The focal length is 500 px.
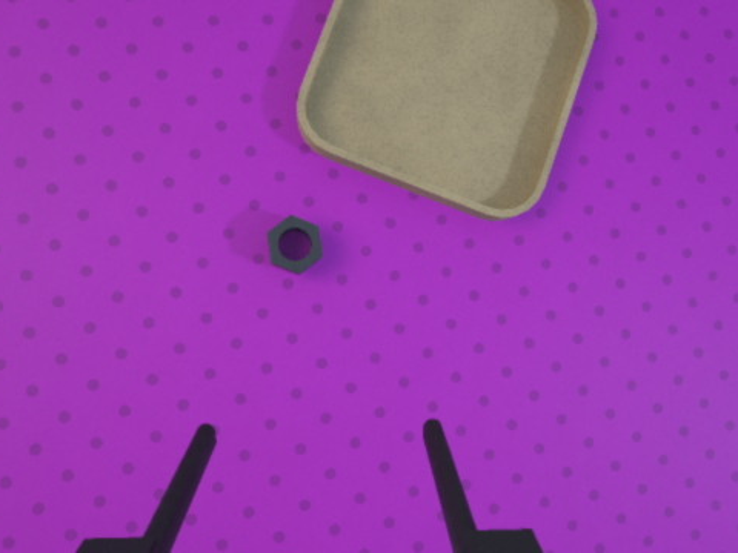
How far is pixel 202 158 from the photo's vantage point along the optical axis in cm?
37.8

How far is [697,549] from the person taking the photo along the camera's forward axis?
421mm

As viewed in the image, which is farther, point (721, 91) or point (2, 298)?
point (721, 91)

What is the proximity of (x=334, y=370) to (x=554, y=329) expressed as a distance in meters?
0.182

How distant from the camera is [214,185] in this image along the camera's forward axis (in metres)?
0.378

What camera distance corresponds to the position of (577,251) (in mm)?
420

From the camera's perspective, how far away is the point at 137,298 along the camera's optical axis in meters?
0.365

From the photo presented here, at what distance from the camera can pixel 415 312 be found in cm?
39.6

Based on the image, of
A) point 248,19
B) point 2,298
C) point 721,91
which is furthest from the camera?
point 721,91

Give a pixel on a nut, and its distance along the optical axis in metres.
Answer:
[294,226], 0.365 metres

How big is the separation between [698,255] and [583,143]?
0.137m

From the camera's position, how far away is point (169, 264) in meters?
0.370

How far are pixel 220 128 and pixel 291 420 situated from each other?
0.757ft

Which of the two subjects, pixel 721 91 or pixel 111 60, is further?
pixel 721 91

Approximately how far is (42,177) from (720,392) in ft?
1.860

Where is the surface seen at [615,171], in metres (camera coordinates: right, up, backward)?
(0.206, 0.088, -0.429)

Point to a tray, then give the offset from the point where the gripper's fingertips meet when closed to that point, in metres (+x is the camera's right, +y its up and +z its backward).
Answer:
(448,96), offset (0.079, 0.196, -0.249)

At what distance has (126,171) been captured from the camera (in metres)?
0.369

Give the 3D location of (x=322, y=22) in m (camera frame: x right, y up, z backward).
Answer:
(-0.038, 0.203, -0.398)
